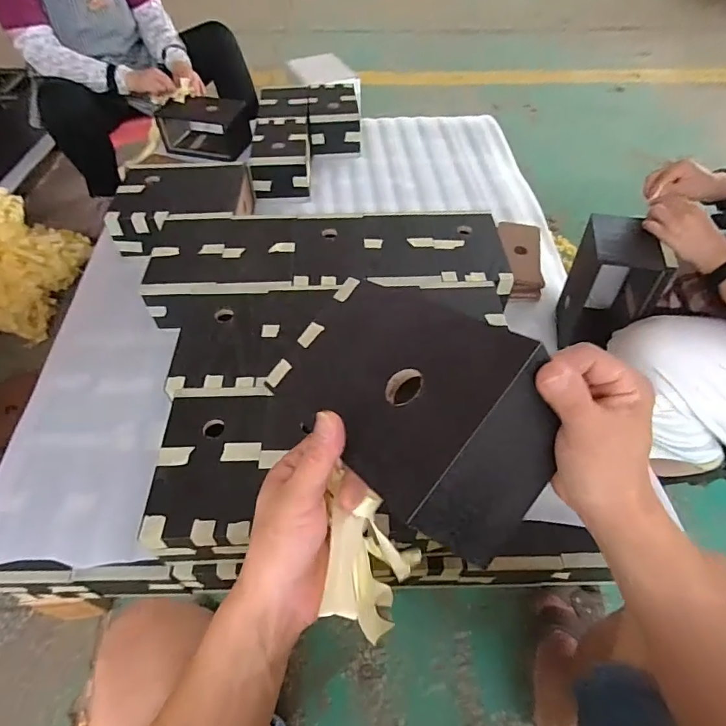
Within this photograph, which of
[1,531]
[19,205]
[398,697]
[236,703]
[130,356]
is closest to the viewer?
[236,703]

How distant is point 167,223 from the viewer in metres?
0.954

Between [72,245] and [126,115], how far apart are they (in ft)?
1.534

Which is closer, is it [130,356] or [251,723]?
[251,723]

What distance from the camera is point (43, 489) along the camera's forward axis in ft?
2.216

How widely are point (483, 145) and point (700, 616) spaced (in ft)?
4.644

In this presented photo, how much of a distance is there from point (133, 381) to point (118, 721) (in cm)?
60.8

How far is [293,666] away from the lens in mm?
772

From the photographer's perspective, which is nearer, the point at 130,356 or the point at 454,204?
the point at 130,356

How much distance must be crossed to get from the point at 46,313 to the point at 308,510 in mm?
1309

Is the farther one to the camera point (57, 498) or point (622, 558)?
point (57, 498)

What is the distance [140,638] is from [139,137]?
1581mm

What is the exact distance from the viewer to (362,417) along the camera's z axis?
0.737 metres

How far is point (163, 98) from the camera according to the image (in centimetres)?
137.3

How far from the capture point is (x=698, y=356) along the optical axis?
684mm

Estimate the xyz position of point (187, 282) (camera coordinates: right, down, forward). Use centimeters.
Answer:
(-31.6, -14.5, 82.0)

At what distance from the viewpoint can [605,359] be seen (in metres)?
0.302

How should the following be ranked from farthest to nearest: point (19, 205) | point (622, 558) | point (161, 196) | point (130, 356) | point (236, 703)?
1. point (19, 205)
2. point (161, 196)
3. point (130, 356)
4. point (622, 558)
5. point (236, 703)

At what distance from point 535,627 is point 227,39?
1.849 meters

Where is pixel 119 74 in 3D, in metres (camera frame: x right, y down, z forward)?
(-0.702, -0.831, 1.315)

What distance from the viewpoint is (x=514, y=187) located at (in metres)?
1.276

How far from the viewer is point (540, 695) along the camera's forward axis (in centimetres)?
72.6

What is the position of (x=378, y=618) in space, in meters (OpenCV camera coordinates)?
(0.010, 0.175, 0.312)
